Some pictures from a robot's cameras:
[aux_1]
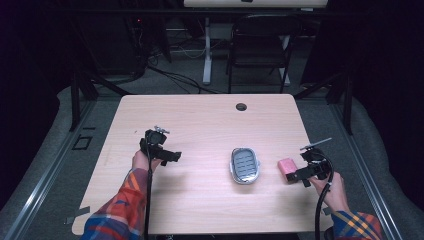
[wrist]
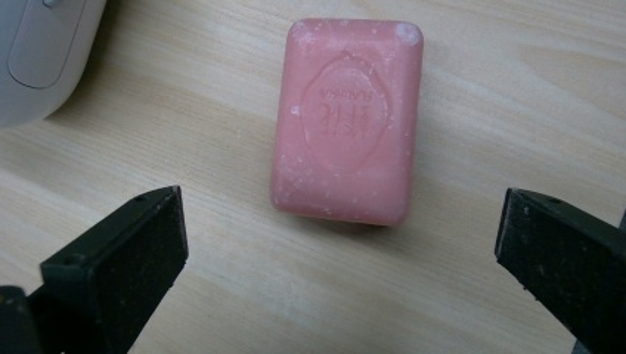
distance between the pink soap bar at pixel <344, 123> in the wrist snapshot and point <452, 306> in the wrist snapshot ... 91mm
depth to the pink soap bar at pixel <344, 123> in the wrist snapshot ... 116mm
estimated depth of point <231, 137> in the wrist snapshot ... 154mm
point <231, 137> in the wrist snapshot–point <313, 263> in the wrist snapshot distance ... 71mm
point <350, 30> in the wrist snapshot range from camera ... 118mm
